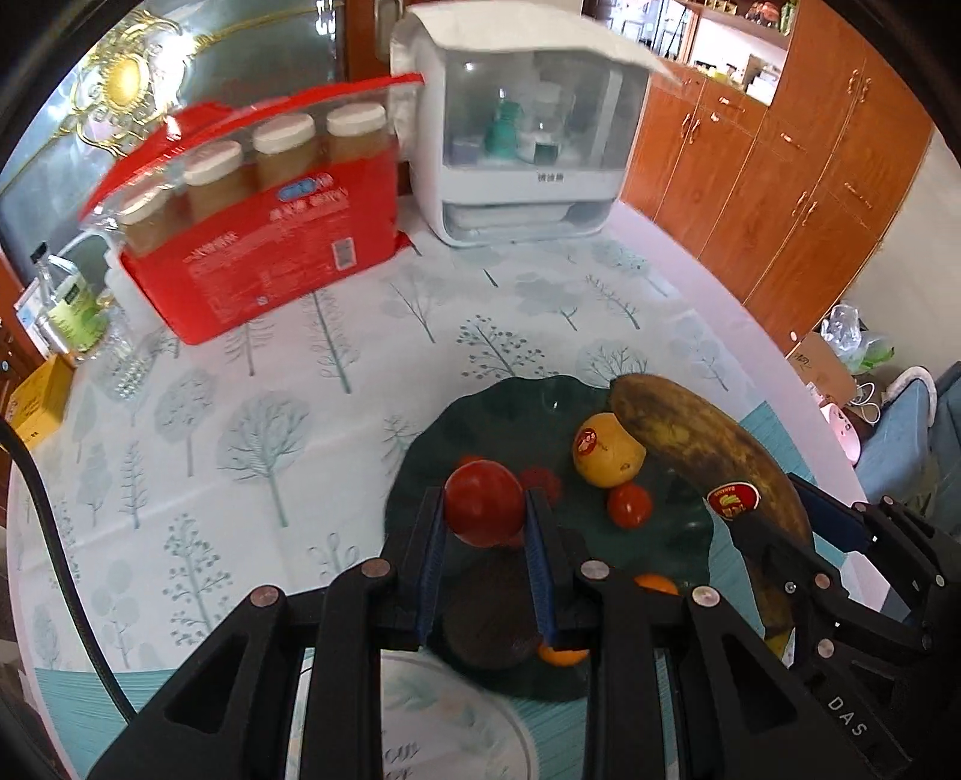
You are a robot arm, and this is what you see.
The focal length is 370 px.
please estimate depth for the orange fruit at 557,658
about 185 mm
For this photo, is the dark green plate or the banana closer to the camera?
the banana
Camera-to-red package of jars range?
about 226 mm
